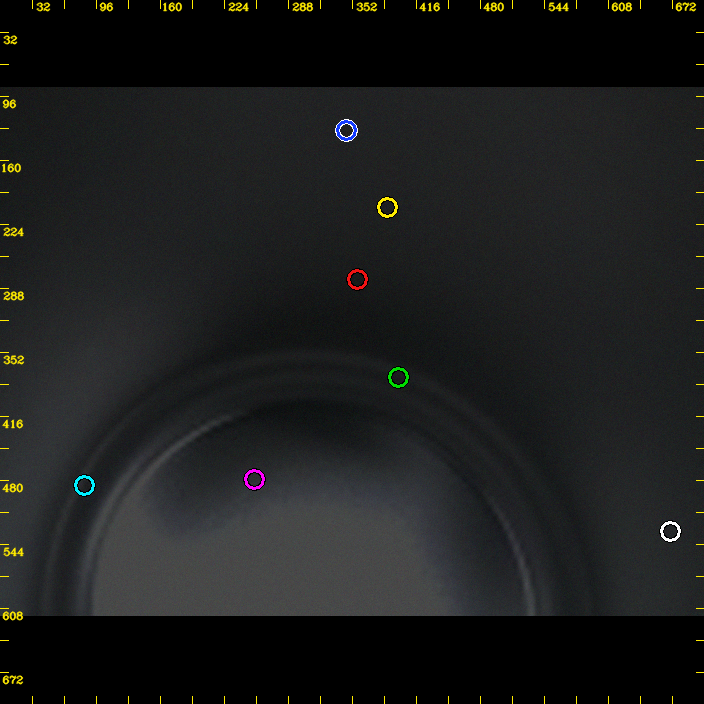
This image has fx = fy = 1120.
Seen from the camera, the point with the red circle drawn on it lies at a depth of 11 cm.
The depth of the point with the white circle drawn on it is 10 cm.
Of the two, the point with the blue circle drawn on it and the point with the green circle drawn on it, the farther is the point with the green circle drawn on it.
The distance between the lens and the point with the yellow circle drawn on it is 10 cm.
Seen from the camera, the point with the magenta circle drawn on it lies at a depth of 12 cm.
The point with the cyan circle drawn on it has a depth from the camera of 11 cm.
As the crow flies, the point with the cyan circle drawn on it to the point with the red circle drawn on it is 3 cm.
